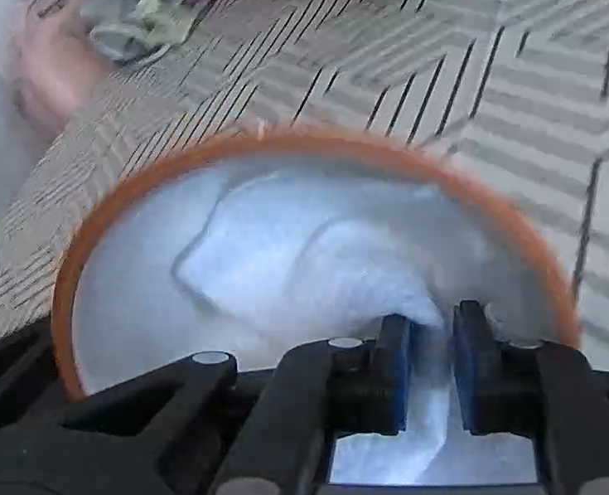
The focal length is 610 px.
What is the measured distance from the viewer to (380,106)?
283 mm

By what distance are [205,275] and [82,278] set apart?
2.8 centimetres

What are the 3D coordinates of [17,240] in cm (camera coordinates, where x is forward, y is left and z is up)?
(50.6, 25.5, 0.0)

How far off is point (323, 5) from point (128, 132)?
0.187m

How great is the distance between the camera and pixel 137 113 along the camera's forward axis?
1.609 feet

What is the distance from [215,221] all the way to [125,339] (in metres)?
0.036

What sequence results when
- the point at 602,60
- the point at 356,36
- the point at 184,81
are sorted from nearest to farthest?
1. the point at 602,60
2. the point at 356,36
3. the point at 184,81

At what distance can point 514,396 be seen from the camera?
85 millimetres

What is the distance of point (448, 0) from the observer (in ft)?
0.996

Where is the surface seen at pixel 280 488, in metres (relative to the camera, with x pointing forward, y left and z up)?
(0.062, 0.003, -0.025)

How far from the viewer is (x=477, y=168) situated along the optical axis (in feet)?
0.726

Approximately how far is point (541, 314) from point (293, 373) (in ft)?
0.186

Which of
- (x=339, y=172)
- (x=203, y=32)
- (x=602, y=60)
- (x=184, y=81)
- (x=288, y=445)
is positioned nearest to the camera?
(x=288, y=445)

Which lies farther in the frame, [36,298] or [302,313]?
[36,298]

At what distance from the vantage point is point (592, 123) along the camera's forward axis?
19.8 centimetres

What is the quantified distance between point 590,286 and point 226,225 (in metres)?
0.106

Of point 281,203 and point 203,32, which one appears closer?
point 281,203

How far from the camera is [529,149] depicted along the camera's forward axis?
0.211 metres

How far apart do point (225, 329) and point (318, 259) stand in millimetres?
29

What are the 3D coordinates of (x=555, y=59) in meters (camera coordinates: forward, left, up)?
(0.228, -0.101, 0.076)

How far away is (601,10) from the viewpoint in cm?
22.7

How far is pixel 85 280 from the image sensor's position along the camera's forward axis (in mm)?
128

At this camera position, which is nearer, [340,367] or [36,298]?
[340,367]
